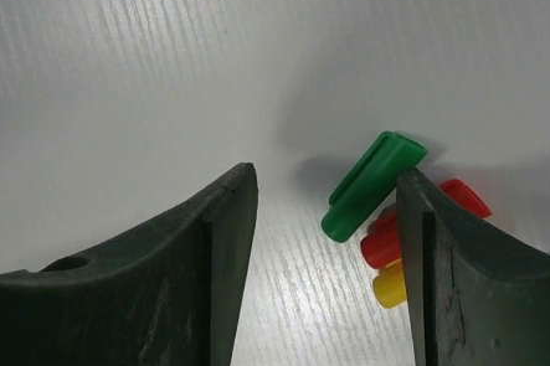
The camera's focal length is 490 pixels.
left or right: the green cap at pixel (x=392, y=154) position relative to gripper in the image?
right
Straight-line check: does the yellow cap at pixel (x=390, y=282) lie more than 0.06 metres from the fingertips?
no
